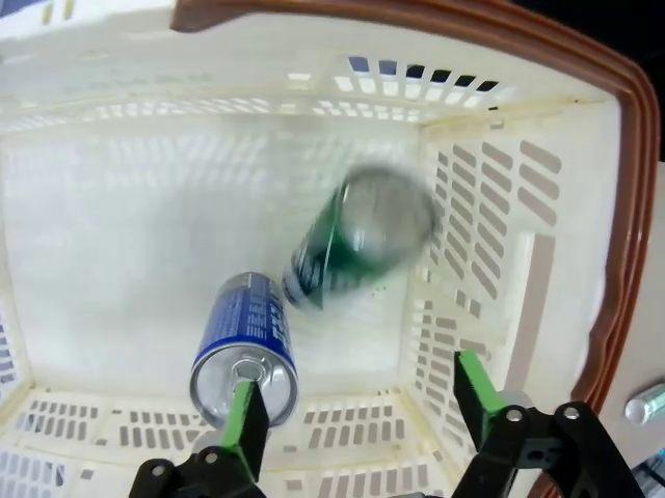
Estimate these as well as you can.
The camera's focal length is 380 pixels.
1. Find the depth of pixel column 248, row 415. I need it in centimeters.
12.1cm
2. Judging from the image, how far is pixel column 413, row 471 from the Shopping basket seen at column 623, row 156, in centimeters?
22.8cm
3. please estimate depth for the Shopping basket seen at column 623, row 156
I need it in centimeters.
10.1cm
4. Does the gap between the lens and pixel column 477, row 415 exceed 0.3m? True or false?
False
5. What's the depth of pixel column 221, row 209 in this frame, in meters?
0.271m
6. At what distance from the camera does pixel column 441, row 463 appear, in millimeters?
230mm
